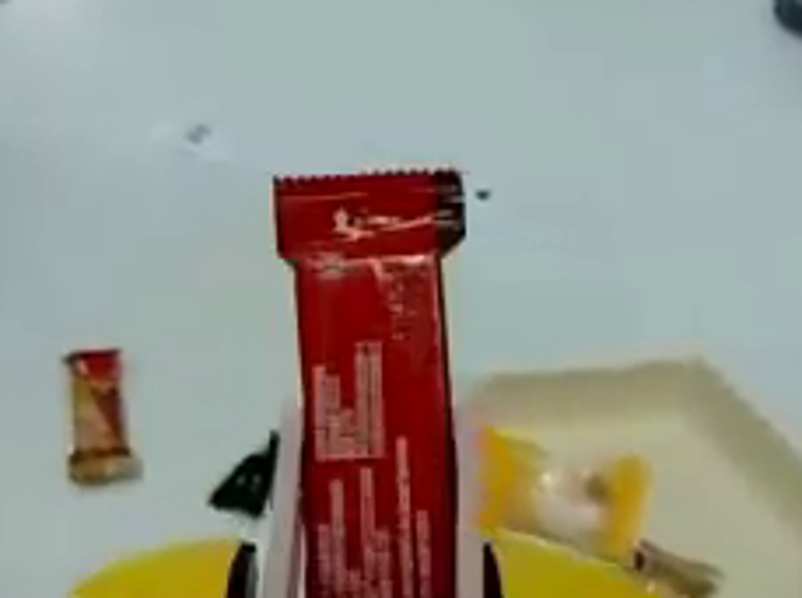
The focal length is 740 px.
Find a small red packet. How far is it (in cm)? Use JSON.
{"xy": [365, 243], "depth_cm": 14.0}
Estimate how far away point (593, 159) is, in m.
0.49
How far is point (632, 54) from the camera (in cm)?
58.7
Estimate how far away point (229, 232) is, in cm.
47.8
